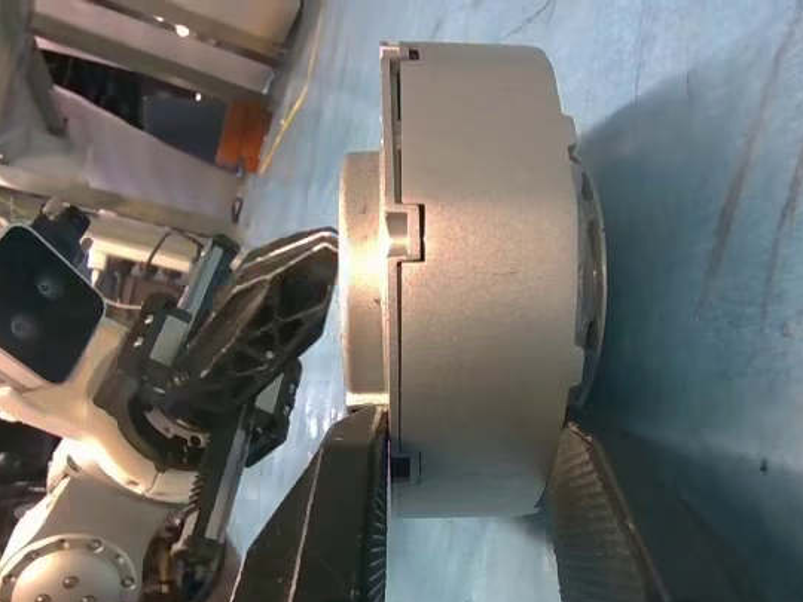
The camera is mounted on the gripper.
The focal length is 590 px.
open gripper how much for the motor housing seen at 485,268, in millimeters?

43 mm

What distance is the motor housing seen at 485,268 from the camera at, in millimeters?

81 mm

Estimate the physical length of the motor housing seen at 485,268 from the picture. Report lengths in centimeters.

8.0 cm

